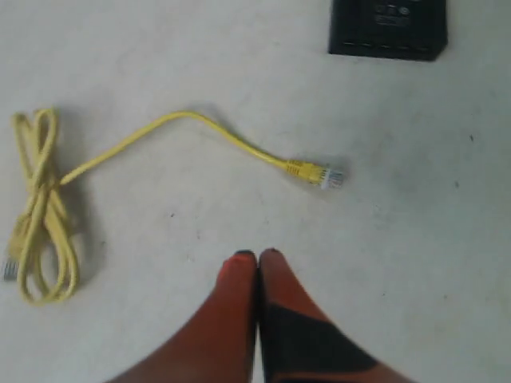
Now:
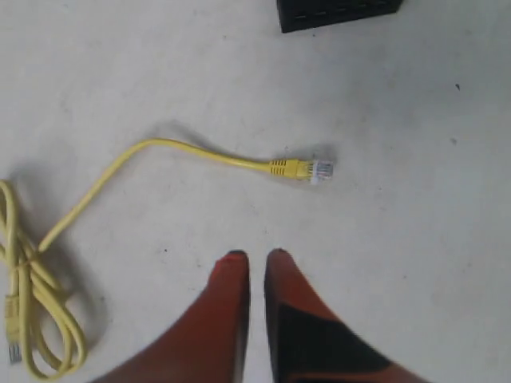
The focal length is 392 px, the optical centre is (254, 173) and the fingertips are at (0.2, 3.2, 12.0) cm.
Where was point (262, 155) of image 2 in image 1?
[282, 153]
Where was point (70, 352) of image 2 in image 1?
[62, 283]
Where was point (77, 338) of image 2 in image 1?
[73, 273]
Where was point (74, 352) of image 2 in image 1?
[65, 285]
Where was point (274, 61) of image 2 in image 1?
[314, 75]
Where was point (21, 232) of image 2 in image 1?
[50, 162]
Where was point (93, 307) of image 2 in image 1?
[92, 249]
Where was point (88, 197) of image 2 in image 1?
[115, 149]
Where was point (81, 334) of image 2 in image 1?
[77, 270]
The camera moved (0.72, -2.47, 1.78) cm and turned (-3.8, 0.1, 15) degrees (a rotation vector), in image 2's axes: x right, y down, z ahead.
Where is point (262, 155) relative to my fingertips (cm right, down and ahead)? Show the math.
Same point in image 1: (282, 153)
Lens distortion: small
With the camera's turn undone = (282, 153) rotated by (3.8, -0.1, -15) degrees = (272, 121)
Shift in y = 121 - 155 = -34 px
Pixels from centre = 121 - 173 = -52 px
Depth = (focal length * move down - pixels from centre * move ahead) / shift = (392 * (-2.47) - (-52) * 1.78) / (-34) = (-968.24 - (-92.56)) / (-34) = -875.68 / (-34) = 25.8 cm
Right of the camera = (x - centre x) * depth / focal length = (262 - 254) * 25.8 / 392 = 0.5 cm
Down from the camera = (y - centre y) * depth / focal length = (155 - 173) * 25.8 / 392 = -1.2 cm
From the fingertips = (right, down, depth) - fingertips = (0.5, -1.2, 25.8) - (0.2, 3.2, 12.0) = (0.3, -4.4, 13.8) cm
Would closing now pinch that exact spot? no
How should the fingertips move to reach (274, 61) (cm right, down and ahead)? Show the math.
Same point in image 1: (314, 75)
Lens distortion: small
With the camera's turn undone = (314, 75) rotated by (3.8, -0.1, -15) degrees = (283, 35)
Shift in y = 35 - 61 = -26 px
Pixels from centre = 35 - 173 = -138 px
Depth = (focal length * move down - pixels from centre * move ahead) / shift = (392 * (-2.47) - (-138) * 1.78) / (-26) = (-968.24 - (-245.64)) / (-26) = -722.6 / (-26) = 27.8 cm
Right of the camera = (x - centre x) * depth / focal length = (274 - 254) * 27.8 / 392 = 1.4 cm
Down from the camera = (y - centre y) * depth / focal length = (61 - 173) * 27.8 / 392 = -7.9 cm
From the fingertips = (right, down, depth) - fingertips = (1.4, -7.9, 27.8) - (0.2, 3.2, 12.0) = (1.2, -11.1, 15.8) cm
Would closing now pinch that exact spot? no
